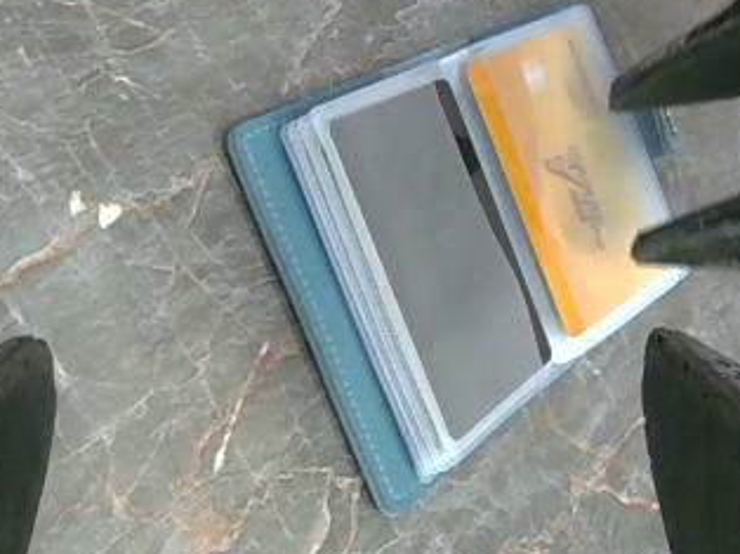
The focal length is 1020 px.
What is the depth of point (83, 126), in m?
0.22
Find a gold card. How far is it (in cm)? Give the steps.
Pixel: (552, 128)
Endpoints: (524, 41), (625, 303)
Span in pixels = sqrt((625 - 524)^2 + (303 - 41)^2) = 281 px
True span: about 8.5 cm
Depth = focal length * true span / span in pixels = 1020 * 8.5 / 281 = 30.9 cm
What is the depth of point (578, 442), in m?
0.31
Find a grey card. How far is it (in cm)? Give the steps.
Pixel: (448, 269)
Endpoints: (380, 103), (502, 402)
Span in pixels = sqrt((502 - 380)^2 + (402 - 103)^2) = 323 px
True span: about 8.4 cm
Depth = focal length * true span / span in pixels = 1020 * 8.4 / 323 = 26.5 cm
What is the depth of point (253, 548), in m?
0.23
